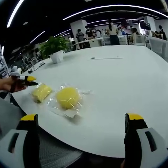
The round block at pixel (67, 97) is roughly 8.0cm across.
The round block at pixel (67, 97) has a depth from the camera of 23.4cm.
